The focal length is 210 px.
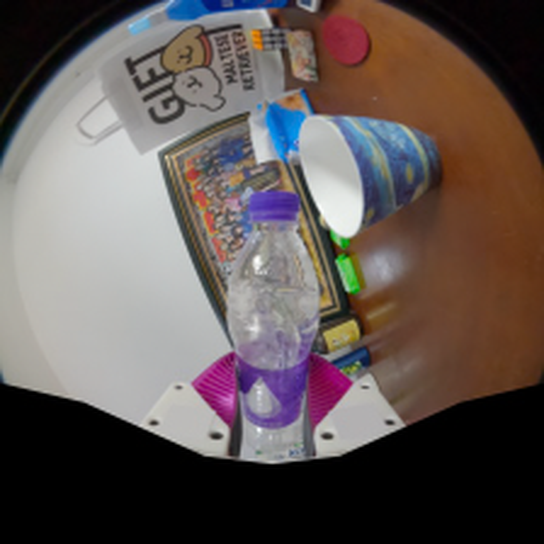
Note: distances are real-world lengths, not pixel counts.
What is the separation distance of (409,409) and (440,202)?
0.402m

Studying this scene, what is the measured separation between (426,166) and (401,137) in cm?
3.0

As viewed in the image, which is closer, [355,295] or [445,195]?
[445,195]

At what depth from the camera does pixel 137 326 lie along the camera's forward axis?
61.6cm

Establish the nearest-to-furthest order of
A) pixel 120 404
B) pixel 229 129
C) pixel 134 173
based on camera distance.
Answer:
pixel 229 129
pixel 134 173
pixel 120 404

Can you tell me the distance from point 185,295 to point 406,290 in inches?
22.65

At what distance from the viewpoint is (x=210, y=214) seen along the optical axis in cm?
51.2

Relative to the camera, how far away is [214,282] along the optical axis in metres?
0.544

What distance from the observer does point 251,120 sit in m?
0.306

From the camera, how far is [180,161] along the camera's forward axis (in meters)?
0.483

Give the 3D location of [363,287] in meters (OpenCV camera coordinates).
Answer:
(0.187, 0.035, 0.415)

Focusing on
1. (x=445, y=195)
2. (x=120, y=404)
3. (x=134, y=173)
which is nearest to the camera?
(x=445, y=195)

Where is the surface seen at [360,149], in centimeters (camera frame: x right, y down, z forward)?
(4.9, -6.8, 9.7)

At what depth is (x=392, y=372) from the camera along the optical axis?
362 millimetres

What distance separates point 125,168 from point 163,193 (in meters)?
0.212

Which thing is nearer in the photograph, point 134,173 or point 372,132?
point 372,132

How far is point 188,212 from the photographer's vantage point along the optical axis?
0.508 metres

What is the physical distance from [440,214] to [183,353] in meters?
0.752

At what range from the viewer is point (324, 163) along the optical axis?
0.156 m

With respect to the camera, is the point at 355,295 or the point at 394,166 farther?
the point at 355,295

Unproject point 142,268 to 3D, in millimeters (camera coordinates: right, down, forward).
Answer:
(-420, -8, 587)

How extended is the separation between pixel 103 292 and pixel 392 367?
91.8cm

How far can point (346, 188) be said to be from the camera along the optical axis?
0.154m
